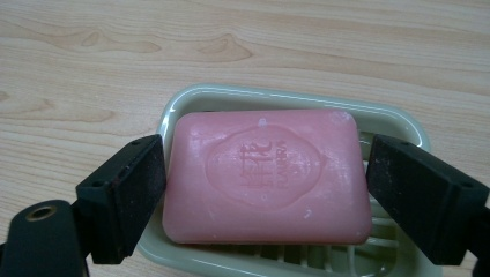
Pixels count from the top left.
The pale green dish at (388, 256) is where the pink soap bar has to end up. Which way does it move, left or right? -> right
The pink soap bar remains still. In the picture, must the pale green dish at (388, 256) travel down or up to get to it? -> up
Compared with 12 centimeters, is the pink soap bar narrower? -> Yes.
